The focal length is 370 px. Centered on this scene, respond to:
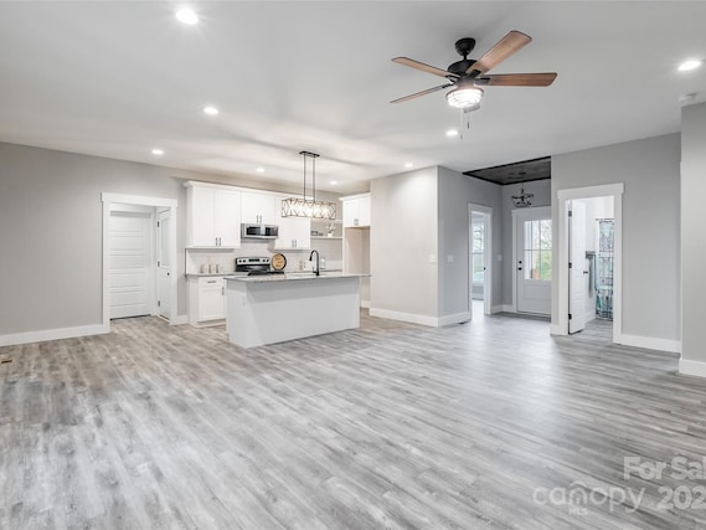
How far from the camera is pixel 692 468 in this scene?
2208mm

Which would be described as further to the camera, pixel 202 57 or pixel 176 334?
pixel 176 334

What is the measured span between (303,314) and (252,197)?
121 inches

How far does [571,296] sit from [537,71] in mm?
3918

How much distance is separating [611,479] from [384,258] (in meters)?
5.63

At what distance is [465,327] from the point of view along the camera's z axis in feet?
21.6

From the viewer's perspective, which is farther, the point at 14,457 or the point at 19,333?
the point at 19,333

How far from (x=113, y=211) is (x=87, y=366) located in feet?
14.4

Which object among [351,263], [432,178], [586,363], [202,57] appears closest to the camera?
[202,57]

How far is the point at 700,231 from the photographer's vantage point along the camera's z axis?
383 centimetres

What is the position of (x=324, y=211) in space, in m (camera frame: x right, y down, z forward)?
(-0.46, -0.86, 6.03)

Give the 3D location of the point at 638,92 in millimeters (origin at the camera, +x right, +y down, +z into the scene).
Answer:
(2785, -1682, 3630)

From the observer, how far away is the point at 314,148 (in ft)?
18.0

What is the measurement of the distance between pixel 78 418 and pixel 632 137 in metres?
6.85

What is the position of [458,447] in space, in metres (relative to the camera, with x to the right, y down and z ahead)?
(0.69, 1.19, 2.44)

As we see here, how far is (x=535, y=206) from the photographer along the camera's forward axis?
798 centimetres

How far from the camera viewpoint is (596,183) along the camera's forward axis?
17.9 feet

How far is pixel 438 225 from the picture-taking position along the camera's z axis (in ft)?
21.6

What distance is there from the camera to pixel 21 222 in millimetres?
5377

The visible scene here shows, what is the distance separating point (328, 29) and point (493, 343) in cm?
447

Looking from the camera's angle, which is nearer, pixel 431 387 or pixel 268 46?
pixel 268 46

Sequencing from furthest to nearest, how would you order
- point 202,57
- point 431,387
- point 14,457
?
point 431,387 > point 202,57 > point 14,457

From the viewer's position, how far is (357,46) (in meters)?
2.84
